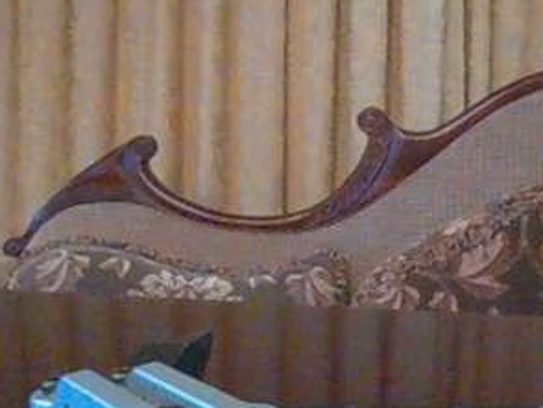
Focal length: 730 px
What is the distance between the camera and the point at (510, 360) (m)? Leave out the unit. -> 0.39
Tell me whether the point at (198, 87) is closer to the camera than the point at (126, 216). Return a boolean. -> false
What's the camera's distance to the point at (242, 261) (m)? Leave out the unit. -> 1.63
What's the depth of the point at (477, 63) in this frame (m)? Leave out the unit. -> 2.10
